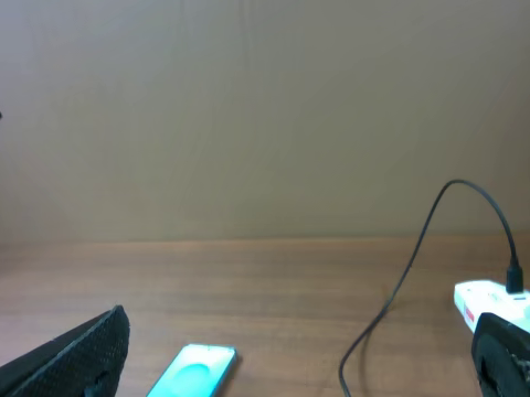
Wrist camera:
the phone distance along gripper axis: 18.5 cm
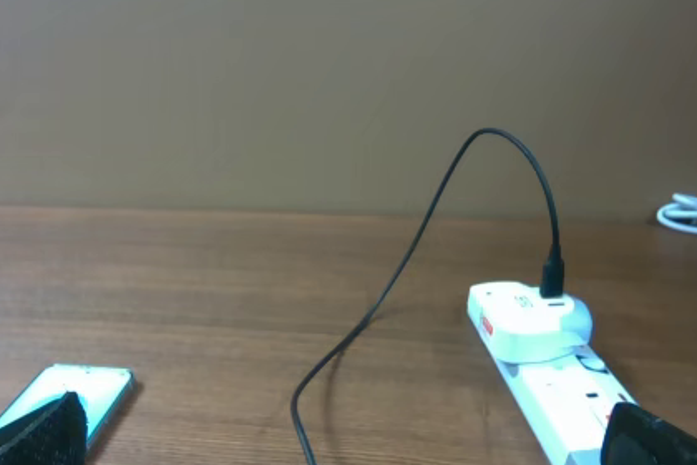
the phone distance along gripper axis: 21.2 cm
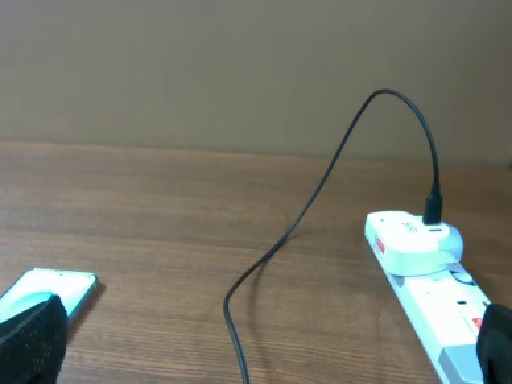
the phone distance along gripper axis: 21.8 cm
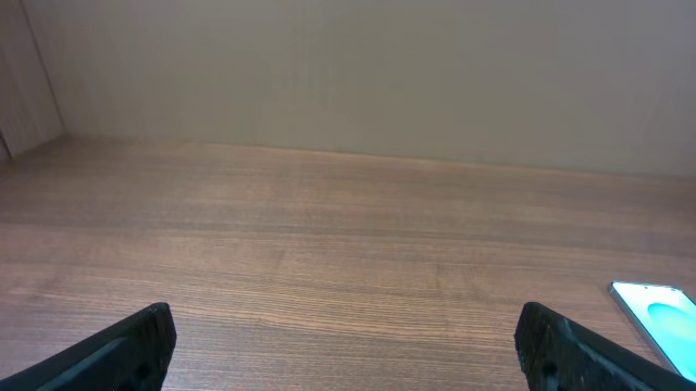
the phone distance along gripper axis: 18.2 cm
